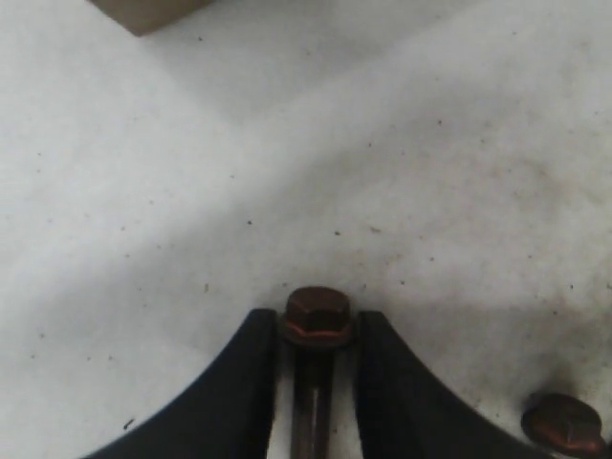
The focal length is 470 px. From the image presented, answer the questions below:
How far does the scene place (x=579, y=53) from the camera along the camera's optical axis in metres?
0.121

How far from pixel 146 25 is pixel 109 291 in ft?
0.207

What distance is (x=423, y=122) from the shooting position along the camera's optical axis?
119 millimetres

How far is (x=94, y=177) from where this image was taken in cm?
11.4

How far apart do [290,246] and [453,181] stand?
4.5 centimetres

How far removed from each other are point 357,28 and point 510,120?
0.045m

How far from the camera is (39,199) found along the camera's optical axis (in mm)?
113

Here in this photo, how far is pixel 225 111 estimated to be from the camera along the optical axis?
0.376 feet

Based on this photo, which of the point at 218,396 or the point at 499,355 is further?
the point at 499,355

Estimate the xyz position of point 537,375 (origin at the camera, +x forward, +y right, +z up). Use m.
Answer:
(0.130, 0.063, -0.045)

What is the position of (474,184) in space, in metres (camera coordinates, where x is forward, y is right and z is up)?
(0.122, 0.043, 0.006)

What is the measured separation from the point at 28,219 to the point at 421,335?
10.2 cm

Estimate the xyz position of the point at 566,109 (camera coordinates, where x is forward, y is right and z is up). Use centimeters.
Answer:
(12.2, 6.7, 2.6)

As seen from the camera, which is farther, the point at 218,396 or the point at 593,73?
the point at 593,73

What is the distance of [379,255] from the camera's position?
0.401 ft

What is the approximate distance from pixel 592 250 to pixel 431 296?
4.5cm

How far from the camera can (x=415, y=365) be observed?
0.289 feet

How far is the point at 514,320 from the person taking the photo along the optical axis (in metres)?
0.128

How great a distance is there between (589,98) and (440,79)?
40mm

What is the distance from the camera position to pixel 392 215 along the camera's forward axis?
4.78 inches
